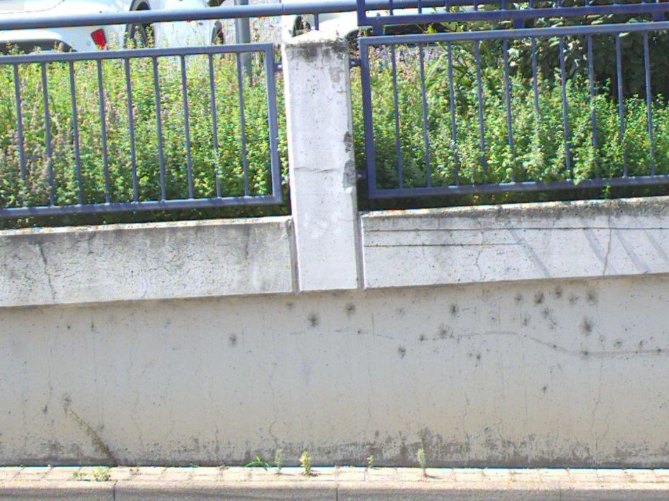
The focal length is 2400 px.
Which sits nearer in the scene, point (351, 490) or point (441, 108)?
point (351, 490)

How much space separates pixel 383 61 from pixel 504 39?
2.15 feet

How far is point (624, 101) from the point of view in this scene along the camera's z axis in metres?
12.2

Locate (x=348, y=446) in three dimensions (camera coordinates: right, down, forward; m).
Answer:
(0.06, 0.91, 11.23)

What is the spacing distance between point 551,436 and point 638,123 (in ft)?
4.98

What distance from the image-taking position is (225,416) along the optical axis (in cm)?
1124

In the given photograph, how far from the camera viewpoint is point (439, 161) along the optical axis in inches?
450

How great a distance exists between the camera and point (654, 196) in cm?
1126

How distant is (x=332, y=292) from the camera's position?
11.1 metres

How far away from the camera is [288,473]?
11.2 metres

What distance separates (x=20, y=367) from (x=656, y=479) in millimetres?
3012

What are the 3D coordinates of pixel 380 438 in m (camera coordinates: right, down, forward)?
(0.22, 0.87, 11.23)

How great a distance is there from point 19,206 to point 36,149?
0.93ft

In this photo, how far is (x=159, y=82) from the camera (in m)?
12.3

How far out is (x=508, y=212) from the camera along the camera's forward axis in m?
11.1

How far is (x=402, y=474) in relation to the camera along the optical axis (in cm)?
1128

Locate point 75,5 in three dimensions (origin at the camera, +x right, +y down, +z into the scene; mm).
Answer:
(-1482, -1389, 13747)

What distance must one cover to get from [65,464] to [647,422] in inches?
107

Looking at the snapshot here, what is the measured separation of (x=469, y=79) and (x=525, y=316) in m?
1.69
